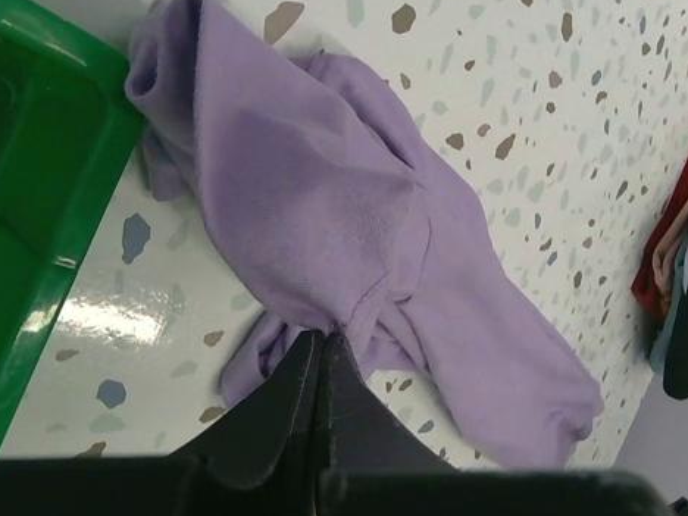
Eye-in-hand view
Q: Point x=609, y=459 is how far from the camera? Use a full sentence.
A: From the viewpoint of this photo, point x=609, y=459 is 83.6 cm away.
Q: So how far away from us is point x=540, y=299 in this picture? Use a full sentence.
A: The distance between the lens and point x=540, y=299 is 51.9 cm.
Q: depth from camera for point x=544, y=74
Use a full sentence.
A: From where the picture was taken, point x=544, y=74 is about 41.1 cm away.
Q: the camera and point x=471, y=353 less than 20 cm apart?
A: No.
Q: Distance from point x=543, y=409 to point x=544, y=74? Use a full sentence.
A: The straight-line distance between point x=544, y=74 and point x=543, y=409 is 29.9 cm.
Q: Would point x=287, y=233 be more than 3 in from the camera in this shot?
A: Yes.
